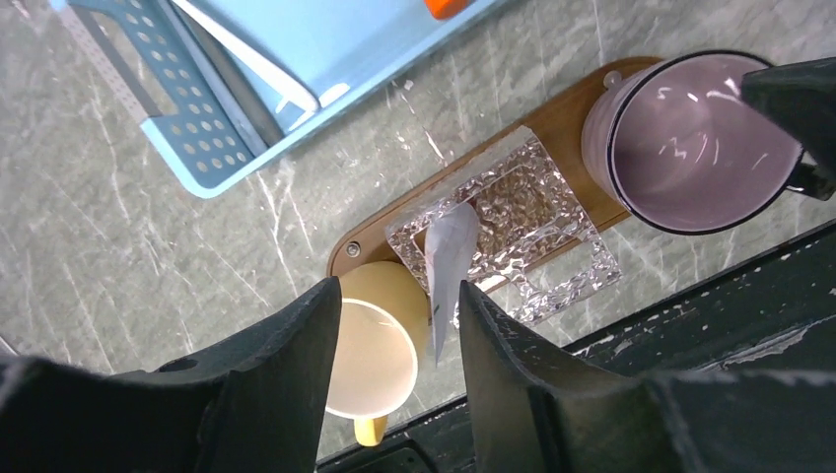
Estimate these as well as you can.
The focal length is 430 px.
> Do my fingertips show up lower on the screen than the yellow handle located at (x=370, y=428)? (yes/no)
no
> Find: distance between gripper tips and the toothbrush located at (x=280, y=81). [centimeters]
24.5 cm
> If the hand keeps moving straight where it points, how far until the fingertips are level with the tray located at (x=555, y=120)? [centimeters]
16.9 cm
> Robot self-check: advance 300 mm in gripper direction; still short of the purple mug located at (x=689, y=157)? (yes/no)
no
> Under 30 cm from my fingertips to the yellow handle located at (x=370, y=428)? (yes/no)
yes
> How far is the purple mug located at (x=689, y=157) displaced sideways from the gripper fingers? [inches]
right by 7.2 in
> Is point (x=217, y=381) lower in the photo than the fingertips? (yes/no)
yes
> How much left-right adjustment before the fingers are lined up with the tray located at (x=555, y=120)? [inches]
right by 3.9 in
